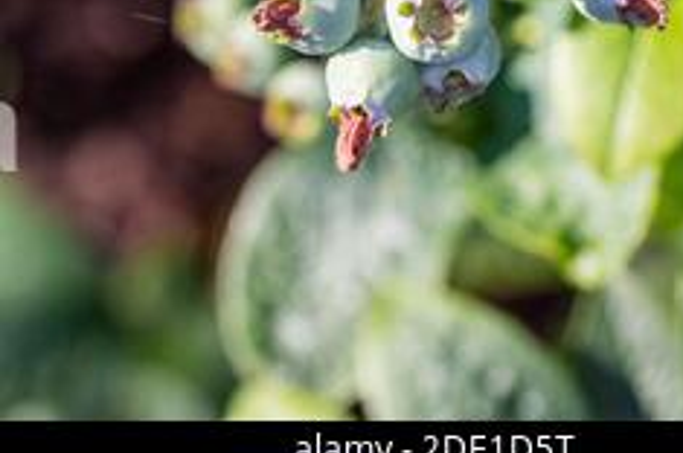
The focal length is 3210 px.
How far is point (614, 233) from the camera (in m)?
0.395
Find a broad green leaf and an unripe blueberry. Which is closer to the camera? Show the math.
Broad green leaf: at (332, 254), depth: about 43.2 cm
Unripe blueberry: at (367, 97), depth: about 31.5 cm
Compare the depths: 31.5 < 43.2
Answer: unripe blueberry
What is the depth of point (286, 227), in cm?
43.4
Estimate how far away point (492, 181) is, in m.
0.408
